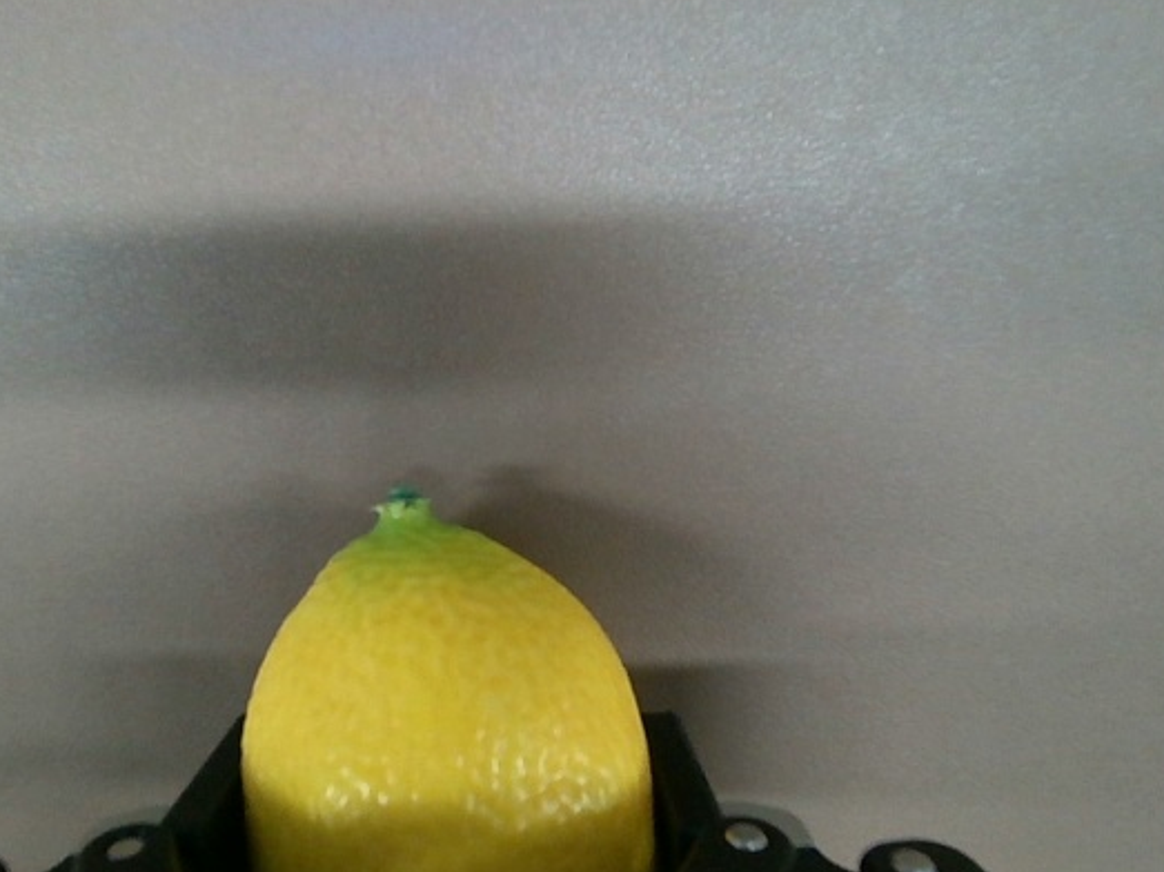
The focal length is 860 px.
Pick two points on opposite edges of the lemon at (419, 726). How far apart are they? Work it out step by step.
Actual span ~ 5.7 cm
Edges: (245, 726), (639, 726)
Span in the image = 639 - 245 = 394 px
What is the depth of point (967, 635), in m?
0.15
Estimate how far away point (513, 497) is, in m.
0.15
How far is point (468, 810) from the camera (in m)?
0.11
